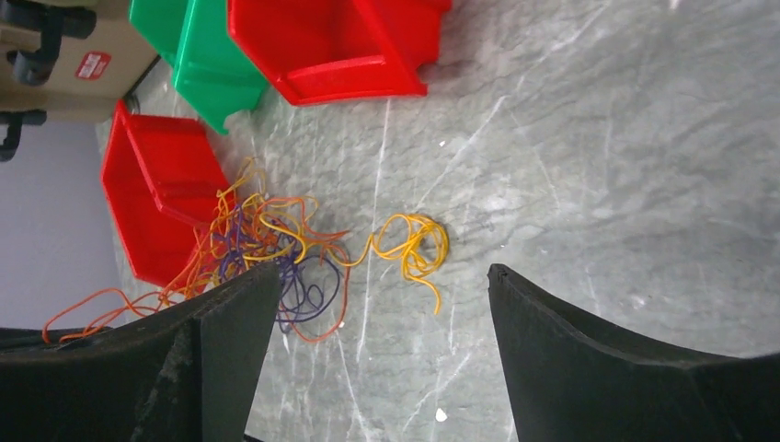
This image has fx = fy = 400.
Q: Measure the gap from the fingertips to the small red bin at <164, 180>. Answer in centimeters.
A: 31.0
Q: In this picture, the green bin at <220, 83> is left of the gripper or right?
A: left
Q: Going 10 cm along the direction the fingers point: short of the large red bin at <337, 50> still? (Y/N)
A: Y.
